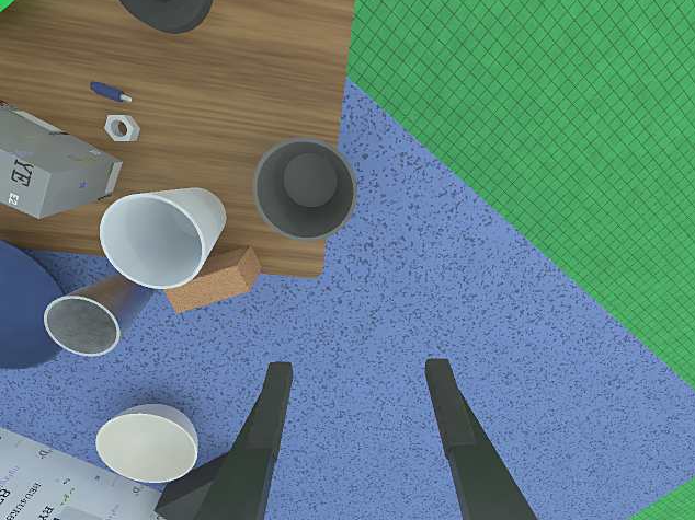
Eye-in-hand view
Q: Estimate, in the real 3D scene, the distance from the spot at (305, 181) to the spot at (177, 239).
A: 16.3 centimetres
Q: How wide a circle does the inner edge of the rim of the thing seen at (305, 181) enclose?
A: 9.1 centimetres
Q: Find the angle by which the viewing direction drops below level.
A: 68°
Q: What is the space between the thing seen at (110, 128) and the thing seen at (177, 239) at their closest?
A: 6.6 centimetres
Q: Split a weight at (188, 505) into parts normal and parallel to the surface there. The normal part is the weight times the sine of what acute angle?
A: 90°
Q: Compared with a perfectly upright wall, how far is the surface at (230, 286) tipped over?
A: 90°
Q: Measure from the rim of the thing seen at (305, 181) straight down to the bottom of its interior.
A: 7.0 centimetres
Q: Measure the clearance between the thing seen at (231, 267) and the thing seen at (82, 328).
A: 4.4 centimetres
